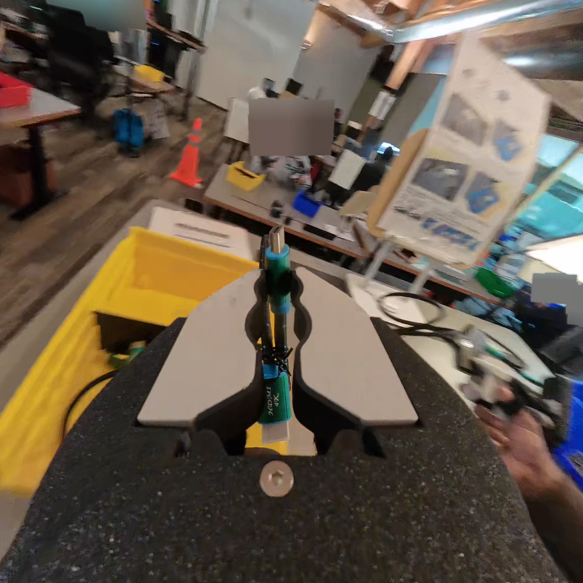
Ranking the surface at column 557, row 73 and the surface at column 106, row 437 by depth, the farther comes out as the surface at column 557, row 73.
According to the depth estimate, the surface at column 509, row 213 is 0.677 m from the camera.
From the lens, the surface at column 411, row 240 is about 0.674 m away.
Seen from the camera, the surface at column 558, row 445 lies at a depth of 0.460 m.
